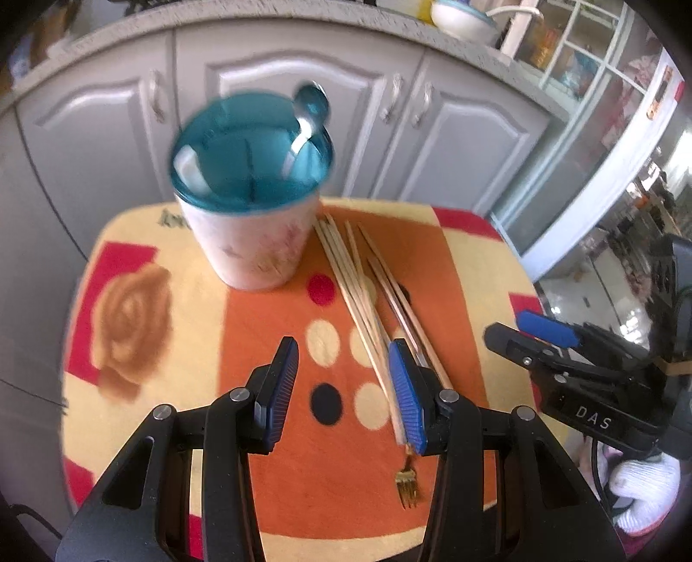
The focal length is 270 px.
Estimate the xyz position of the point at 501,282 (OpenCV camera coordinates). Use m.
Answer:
(0.221, 0.000, 0.322)

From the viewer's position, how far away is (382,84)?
397 mm

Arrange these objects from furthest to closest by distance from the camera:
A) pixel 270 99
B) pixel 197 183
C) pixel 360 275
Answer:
1. pixel 360 275
2. pixel 270 99
3. pixel 197 183

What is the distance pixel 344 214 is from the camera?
0.320 meters

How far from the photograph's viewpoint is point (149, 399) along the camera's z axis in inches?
6.44

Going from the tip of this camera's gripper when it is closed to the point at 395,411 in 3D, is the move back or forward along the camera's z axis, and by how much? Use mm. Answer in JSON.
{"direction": "forward", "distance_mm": 71}

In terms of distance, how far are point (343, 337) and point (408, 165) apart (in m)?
0.512

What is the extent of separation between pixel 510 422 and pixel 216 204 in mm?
172

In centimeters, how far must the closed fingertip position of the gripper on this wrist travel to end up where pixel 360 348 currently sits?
10.7

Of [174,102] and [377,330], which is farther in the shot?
[174,102]

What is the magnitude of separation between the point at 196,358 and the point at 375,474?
0.583ft

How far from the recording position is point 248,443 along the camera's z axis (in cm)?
6.5

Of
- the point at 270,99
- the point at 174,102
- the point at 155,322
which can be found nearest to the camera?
the point at 270,99

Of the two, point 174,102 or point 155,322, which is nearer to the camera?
point 155,322

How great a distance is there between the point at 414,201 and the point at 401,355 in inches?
26.83

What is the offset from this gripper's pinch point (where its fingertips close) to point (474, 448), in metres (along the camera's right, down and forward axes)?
(0.034, 0.008, -0.078)

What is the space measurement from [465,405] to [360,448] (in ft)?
0.500

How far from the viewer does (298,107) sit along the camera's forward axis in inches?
6.69

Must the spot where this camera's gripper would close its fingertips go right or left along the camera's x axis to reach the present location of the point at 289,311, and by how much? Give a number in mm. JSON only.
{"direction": "left", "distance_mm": 48}

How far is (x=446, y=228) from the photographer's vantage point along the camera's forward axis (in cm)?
35.1

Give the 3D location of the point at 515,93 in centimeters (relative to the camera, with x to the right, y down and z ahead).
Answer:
(40.5, -44.4, 40.3)

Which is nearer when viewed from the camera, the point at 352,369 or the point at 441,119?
the point at 352,369

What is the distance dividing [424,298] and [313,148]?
18.8cm

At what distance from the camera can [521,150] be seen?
0.565 metres

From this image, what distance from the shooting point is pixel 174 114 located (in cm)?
34.8

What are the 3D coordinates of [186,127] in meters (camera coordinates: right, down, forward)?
(-0.118, -0.118, 0.151)

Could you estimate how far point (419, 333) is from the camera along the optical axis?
0.250 metres
